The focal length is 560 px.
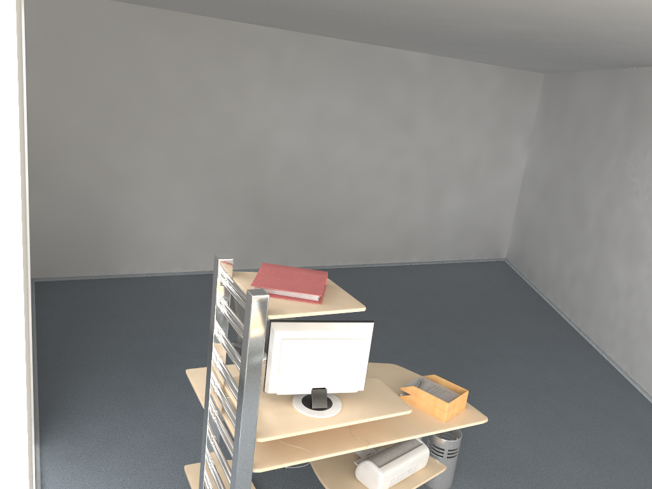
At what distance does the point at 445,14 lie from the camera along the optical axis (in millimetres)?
4000

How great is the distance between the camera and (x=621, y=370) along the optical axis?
5662 mm

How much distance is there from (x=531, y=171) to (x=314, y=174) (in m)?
3.58

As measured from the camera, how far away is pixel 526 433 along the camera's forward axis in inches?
173

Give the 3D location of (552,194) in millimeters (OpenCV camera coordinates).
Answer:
(3141, -694, 7834)

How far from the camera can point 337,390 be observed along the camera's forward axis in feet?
9.20

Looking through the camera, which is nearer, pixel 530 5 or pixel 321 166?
pixel 530 5

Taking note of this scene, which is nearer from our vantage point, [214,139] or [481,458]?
[481,458]

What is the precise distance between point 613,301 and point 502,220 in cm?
328

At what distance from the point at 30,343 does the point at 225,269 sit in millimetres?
1514

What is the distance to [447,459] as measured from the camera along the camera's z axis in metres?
3.57

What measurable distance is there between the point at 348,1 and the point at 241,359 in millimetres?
2744

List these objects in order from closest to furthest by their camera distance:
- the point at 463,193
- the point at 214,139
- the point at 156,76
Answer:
1. the point at 156,76
2. the point at 214,139
3. the point at 463,193

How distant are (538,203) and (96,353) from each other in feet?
20.8

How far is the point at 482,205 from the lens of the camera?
8.83m

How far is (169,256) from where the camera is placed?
6.79 meters

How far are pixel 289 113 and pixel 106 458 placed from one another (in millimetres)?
4597

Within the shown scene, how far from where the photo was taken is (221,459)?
9.05 feet

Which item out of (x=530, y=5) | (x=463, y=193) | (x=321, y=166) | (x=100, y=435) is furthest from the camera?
(x=463, y=193)

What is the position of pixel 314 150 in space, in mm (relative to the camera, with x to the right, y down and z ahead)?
(-151, -1205, 7247)

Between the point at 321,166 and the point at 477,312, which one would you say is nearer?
the point at 477,312

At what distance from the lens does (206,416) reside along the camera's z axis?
2.89 m

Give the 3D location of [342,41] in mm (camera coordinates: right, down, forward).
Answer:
(201, -2509, 6986)
